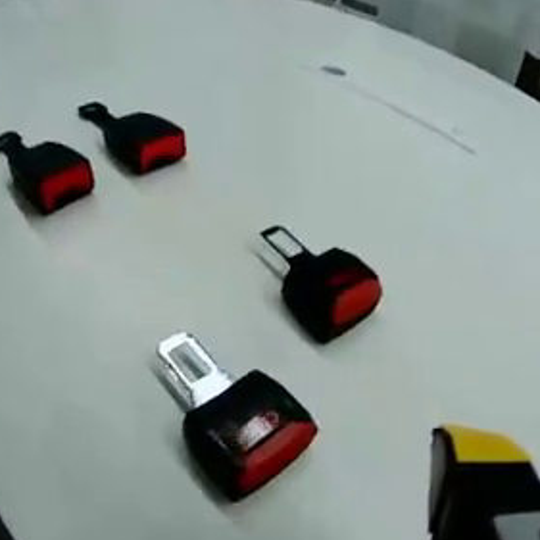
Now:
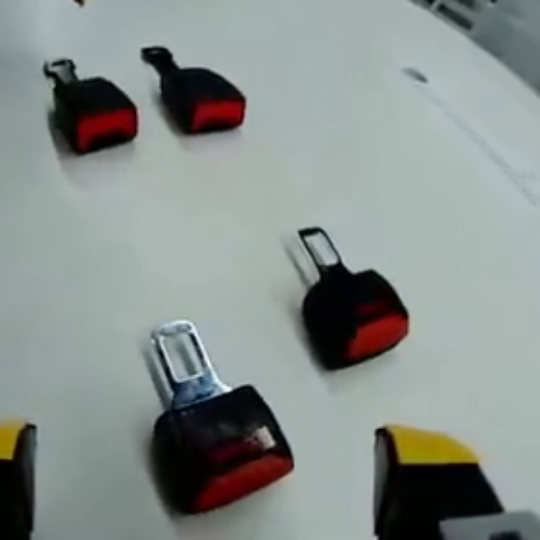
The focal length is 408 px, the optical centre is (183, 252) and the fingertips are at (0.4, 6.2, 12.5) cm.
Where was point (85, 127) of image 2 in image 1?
[47, 189]
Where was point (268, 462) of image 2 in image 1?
[295, 433]
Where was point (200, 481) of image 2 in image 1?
[238, 467]
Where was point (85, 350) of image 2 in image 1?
[98, 378]
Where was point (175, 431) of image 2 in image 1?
[203, 428]
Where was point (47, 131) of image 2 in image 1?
[10, 200]
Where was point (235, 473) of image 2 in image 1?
[268, 452]
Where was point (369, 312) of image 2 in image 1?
[341, 283]
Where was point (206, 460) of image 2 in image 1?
[238, 446]
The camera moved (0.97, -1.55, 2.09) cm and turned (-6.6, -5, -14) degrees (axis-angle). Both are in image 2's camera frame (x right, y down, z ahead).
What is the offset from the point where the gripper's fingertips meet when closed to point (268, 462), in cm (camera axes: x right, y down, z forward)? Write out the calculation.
Match in image 1: (295, 433)
Lens distortion: too large to triangulate
Depth by eye ≈ 14.8 cm
Right of the camera ≈ 3.5 cm
Down from the camera ≈ 8.5 cm
From the fingertips = (right, down, depth) − fingertips = (3.5, 8.5, 14.8) − (0.4, 6.2, 12.5) = (3.1, 2.3, 2.3) cm
Between the fingers? no
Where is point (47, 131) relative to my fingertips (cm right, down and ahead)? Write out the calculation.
Match in image 1: (10, 200)
Lens distortion: large, but it has little effect on this depth
Without the rotation = (10, 200) rotated by (6.6, 5, 14) degrees = (69, 118)
Disparity in x = 69 − 47 = 22 px
Pixels from centre = 69 − 183 = -114 px
Depth = (focal length × move right − pixels from centre × move ahead) / disparity = (408 × 0.97 − (-114) × 2.09) / 22 = (395.76 − (-238.26)) / 22 = 634.02 / 22 = 28.8 cm
Right of the camera ≈ -10.3 cm
Down from the camera ≈ -9.2 cm
From the fingertips = (right, down, depth) − fingertips = (-10.3, -9.2, 28.8) − (0.4, 6.2, 12.5) = (-10.7, -15.4, 16.3) cm
Between the fingers? no
